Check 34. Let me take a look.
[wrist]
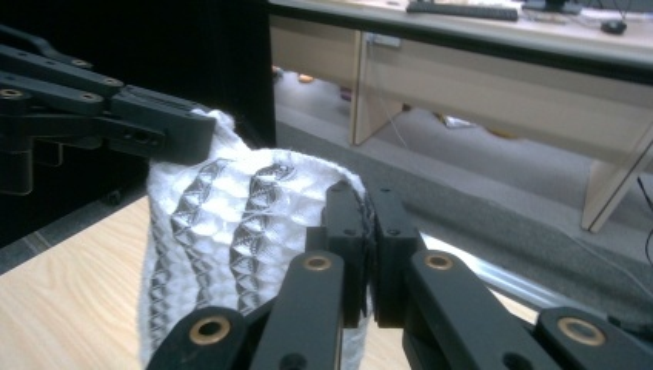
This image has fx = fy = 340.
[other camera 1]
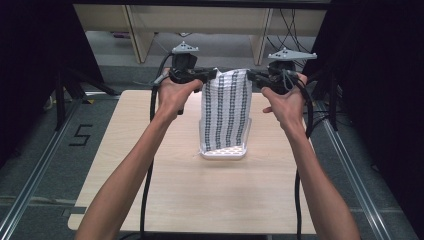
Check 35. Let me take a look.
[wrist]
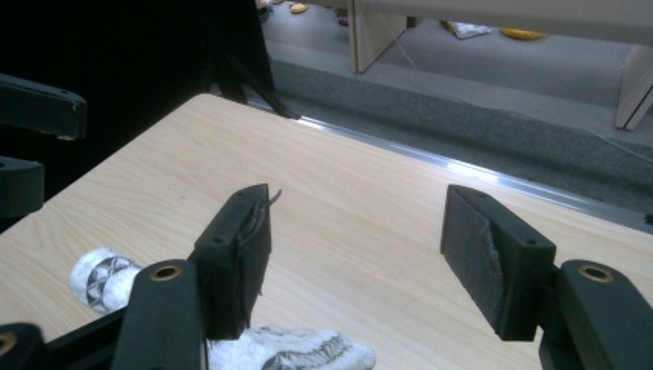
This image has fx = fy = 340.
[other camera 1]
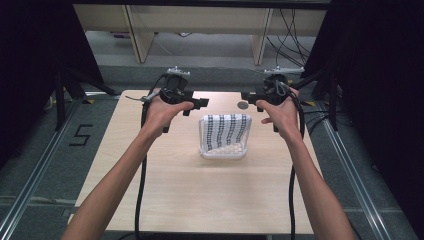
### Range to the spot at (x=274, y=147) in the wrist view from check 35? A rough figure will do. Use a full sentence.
From the lens, the spot at (x=274, y=147) in the wrist view from check 35 is about 511 mm away.

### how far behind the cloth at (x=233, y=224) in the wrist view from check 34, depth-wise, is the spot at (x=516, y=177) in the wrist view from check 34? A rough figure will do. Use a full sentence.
Compared with the cloth at (x=233, y=224) in the wrist view from check 34, the spot at (x=516, y=177) in the wrist view from check 34 is farther from the lens by 1558 mm.

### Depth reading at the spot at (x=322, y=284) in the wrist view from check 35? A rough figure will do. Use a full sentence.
The spot at (x=322, y=284) in the wrist view from check 35 has a depth from the camera of 354 mm.

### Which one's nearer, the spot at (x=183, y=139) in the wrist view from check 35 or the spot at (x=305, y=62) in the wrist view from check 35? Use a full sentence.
Depth-wise, of the spot at (x=183, y=139) in the wrist view from check 35 and the spot at (x=305, y=62) in the wrist view from check 35, the nearer is the spot at (x=183, y=139) in the wrist view from check 35.

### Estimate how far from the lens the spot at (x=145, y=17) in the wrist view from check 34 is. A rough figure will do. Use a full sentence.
Measured from the camera, the spot at (x=145, y=17) in the wrist view from check 34 is 1077 mm away.

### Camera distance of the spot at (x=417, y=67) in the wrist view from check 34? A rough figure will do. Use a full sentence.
The camera sees the spot at (x=417, y=67) in the wrist view from check 34 at a depth of 1484 mm.

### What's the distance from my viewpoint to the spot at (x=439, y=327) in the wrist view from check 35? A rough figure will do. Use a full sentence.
The spot at (x=439, y=327) in the wrist view from check 35 appears at a camera distance of 310 mm.

